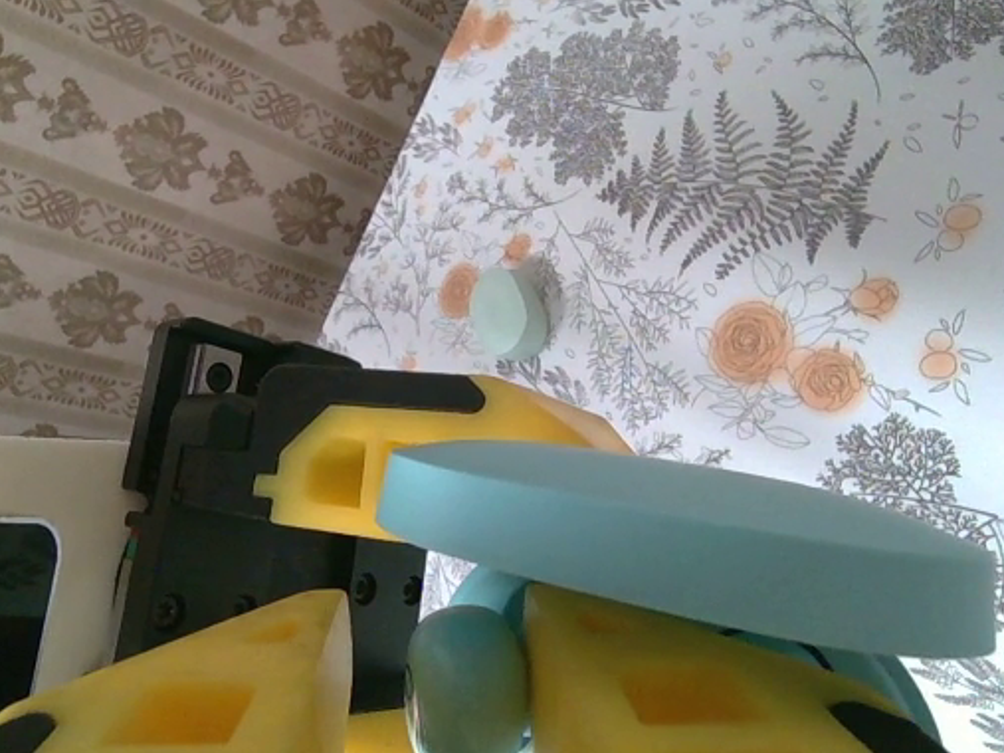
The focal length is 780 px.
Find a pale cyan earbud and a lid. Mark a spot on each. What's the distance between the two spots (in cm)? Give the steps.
Pale cyan earbud: at (464, 690), depth ≈ 8.3 cm
Lid: at (682, 537), depth ≈ 6.2 cm
Offset across the image ≈ 2.8 cm
Depth offset = 8.3 − 6.2 = 2.1 cm
Total distance = √(offset across the image² + depth offset²) = √(2.8² + 2.1²) = 3.5 cm
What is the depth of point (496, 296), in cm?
46.8
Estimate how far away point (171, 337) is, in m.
0.152
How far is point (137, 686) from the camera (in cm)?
6.8
